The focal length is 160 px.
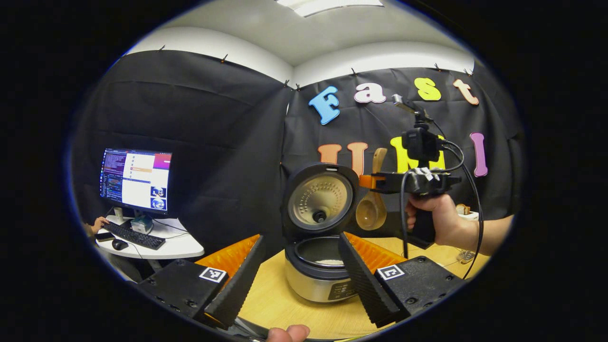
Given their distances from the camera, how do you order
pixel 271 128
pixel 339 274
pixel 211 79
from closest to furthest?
1. pixel 339 274
2. pixel 211 79
3. pixel 271 128

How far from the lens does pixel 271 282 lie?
1.098ft

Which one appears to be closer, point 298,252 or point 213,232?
point 298,252

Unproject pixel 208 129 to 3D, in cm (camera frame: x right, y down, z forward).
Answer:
(-56.2, -29.0, 73.7)

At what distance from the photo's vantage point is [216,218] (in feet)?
2.549

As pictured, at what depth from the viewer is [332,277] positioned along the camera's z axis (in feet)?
0.679

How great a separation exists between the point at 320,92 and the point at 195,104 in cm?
91.1

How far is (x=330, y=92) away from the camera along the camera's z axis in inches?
38.59

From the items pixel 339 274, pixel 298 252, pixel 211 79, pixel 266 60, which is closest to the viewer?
pixel 339 274

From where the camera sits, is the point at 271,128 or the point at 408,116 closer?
the point at 408,116

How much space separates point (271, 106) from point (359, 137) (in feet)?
2.339

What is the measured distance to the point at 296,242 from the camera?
1.240 feet

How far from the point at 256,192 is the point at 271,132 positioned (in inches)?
19.55

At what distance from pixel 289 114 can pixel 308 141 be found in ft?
1.158

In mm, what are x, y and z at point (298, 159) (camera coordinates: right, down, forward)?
(-34, -102, 1002)

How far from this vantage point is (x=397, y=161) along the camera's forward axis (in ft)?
2.254

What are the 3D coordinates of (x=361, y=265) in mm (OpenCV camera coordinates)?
(40, 72, 80)

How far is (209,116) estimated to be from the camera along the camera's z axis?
0.718 metres

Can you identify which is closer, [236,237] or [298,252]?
[298,252]

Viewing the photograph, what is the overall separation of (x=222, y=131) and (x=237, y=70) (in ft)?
1.813

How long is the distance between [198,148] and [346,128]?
0.920 metres

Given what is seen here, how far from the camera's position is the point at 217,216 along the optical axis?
783mm

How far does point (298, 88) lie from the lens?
46.56 inches
